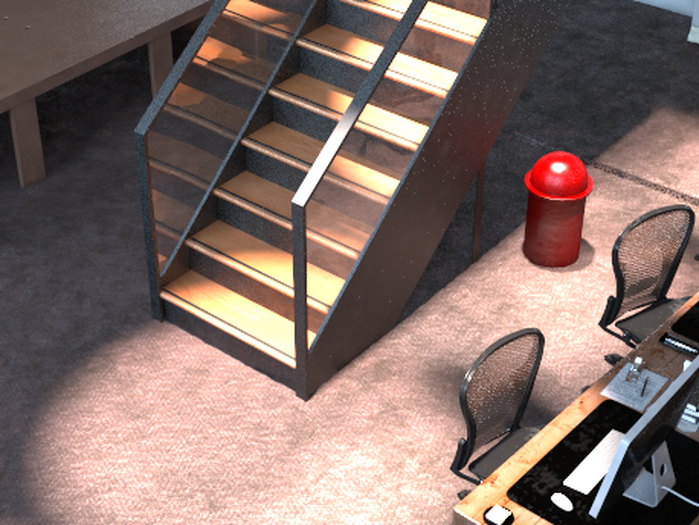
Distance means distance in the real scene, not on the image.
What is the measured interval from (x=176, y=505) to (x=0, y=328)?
1.87m

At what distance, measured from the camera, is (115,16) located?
9786 mm

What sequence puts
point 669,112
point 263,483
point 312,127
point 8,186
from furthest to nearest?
point 669,112 > point 8,186 > point 312,127 > point 263,483

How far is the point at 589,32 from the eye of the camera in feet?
36.9

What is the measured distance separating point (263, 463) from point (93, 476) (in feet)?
2.89

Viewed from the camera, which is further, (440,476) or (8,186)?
(8,186)

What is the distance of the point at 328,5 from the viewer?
819cm

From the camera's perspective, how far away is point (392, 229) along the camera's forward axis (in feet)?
24.8

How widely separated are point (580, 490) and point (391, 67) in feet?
7.84

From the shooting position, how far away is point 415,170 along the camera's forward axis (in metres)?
7.50

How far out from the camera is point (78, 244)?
8.68m

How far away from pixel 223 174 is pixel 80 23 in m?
2.38

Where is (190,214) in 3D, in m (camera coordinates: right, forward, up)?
(-0.94, 7.92, 0.28)

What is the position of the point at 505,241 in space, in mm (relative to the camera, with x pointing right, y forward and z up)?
(1000, 8731, 132)

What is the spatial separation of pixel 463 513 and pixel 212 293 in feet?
8.69

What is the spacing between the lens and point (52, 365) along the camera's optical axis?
768 cm

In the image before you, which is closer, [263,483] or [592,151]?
[263,483]

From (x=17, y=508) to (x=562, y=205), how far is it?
367 cm

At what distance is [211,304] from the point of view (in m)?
7.82

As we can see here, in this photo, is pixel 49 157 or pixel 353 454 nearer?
pixel 353 454

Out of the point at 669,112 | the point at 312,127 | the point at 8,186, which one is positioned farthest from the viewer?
the point at 669,112

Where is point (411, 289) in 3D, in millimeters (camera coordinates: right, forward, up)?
(361, 7978, -157)

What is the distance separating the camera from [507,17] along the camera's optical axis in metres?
7.68
